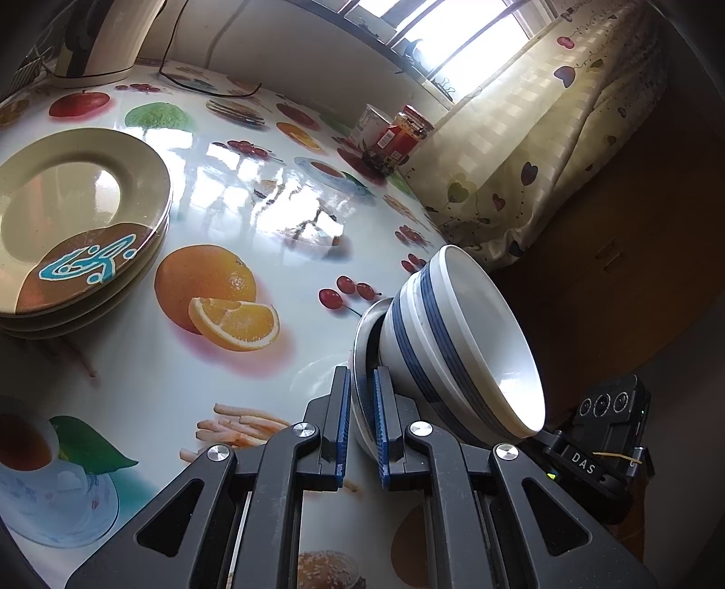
Operator: At what distance from the camera does the red-labelled jar at [403, 134] appear? Use inches. Format: JSON
Robot: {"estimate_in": 15.6}
Operator: If I drew a straight line from the white cup at [369, 125] to the spot at pixel [539, 487], how long would it be? Use inches. Format: JSON
Robot: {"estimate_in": 21.8}
Operator: Is the white cup at [369, 125] at less than 40 inches from the camera? Format: JSON
Robot: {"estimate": true}
Operator: Farther one, the small steel plate at [364, 331] or the glossy fruit-print cloth at [254, 218]? Format: JSON
Robot: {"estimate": "glossy fruit-print cloth"}
